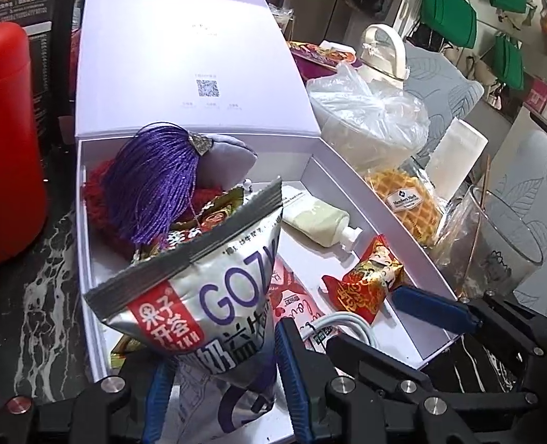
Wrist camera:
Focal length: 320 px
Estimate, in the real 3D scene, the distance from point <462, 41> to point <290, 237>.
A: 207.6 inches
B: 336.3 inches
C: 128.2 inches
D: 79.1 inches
D
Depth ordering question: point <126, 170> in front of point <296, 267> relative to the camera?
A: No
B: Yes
B
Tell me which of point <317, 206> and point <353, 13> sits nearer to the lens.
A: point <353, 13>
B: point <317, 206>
B
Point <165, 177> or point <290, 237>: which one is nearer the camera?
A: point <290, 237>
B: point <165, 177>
B
